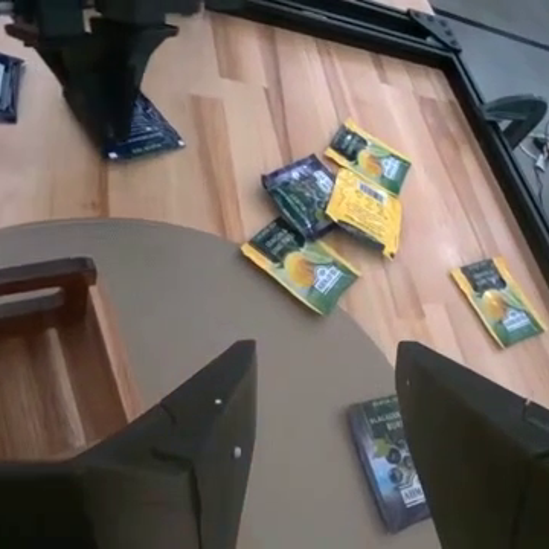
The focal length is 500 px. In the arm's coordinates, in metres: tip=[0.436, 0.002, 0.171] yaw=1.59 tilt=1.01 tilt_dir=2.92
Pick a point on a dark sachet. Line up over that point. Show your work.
Dark sachet: pixel (386, 439)
Spot straight below the gripper: (181, 506)
Gap right in the picture ≈ 0.121 m
Gap up in the picture ≈ 0.046 m
Picture right, in the arm's axes = (cos(yaw), sin(yaw)) = (cos(1.59), sin(1.59)) = (-0.019, 1.000)
Picture up, in the arm's axes = (-sin(yaw), cos(yaw)) = (-1.000, -0.019)
Move = gap right * picture right + gap up * picture up = 0.121 * (-0.019, 1.000) + 0.046 * (-1.000, -0.019) = (-0.048, 0.120) m
Goal = tip + move = (0.436, 0.002) + (-0.048, 0.120) = (0.388, 0.122) m
Distance to move = sqrt((-0.048)^2 + 0.120^2) = 0.129 m
Already lined up (within 0.02 m)? 0.129 >= 0.02, so no
